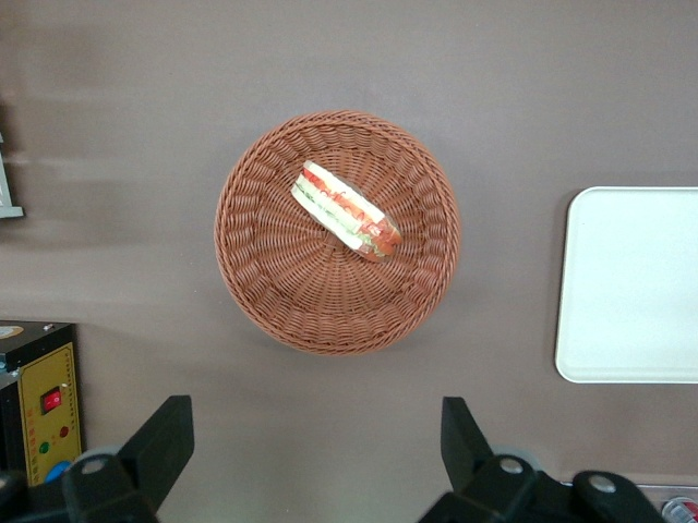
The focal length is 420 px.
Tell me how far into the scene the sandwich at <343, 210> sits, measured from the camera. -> 17.6 inches.
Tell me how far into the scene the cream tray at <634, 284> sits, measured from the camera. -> 22.1 inches.
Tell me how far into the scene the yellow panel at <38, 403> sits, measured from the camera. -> 20.4 inches.
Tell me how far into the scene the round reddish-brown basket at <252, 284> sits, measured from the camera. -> 21.2 inches.
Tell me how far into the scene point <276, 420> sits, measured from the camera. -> 23.9 inches.
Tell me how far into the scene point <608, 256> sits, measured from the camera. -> 21.9 inches.
